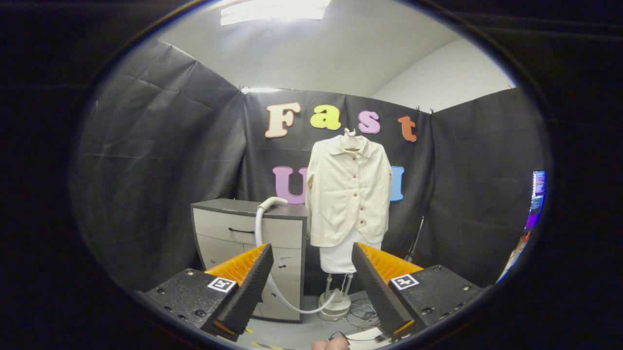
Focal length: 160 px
depth excess of the point at [310, 76] over the point at [278, 245]	91.2 centimetres
depth excess of the point at [435, 140] over the point at [342, 238]	39.9 centimetres
the point at [308, 287] / the point at [342, 238] distance	79.8 centimetres
the point at [430, 199] depth estimate	113.3 centimetres
the point at [308, 287] camera distance	103.4 centimetres
the point at [434, 128] depth value	108.6 centimetres
